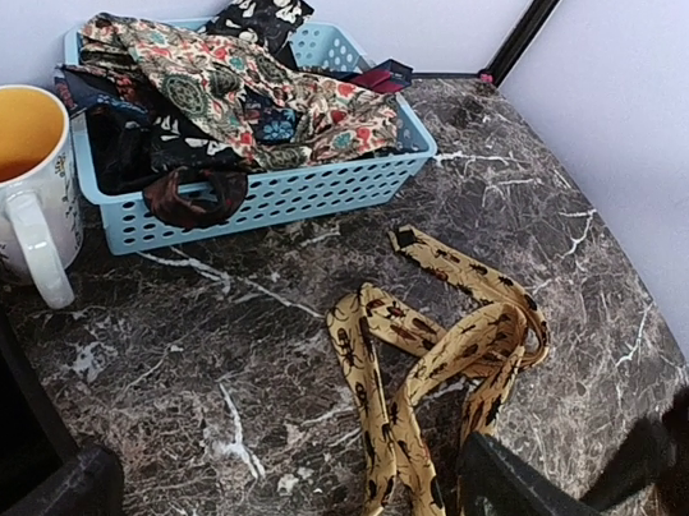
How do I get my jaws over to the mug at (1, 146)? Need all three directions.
left: 0.197 m, up: 0.040 m, forward: 0.196 m
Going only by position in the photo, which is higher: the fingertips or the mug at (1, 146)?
the mug at (1, 146)
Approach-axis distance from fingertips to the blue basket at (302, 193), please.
about 0.265 m
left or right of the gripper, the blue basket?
right
